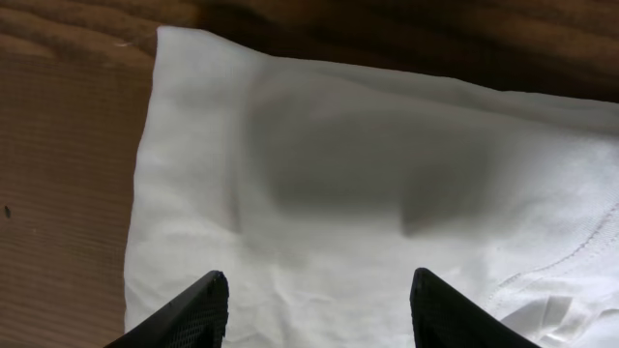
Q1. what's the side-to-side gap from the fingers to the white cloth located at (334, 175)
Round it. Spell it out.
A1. one centimetre right

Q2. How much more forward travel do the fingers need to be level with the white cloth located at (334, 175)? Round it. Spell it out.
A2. five centimetres

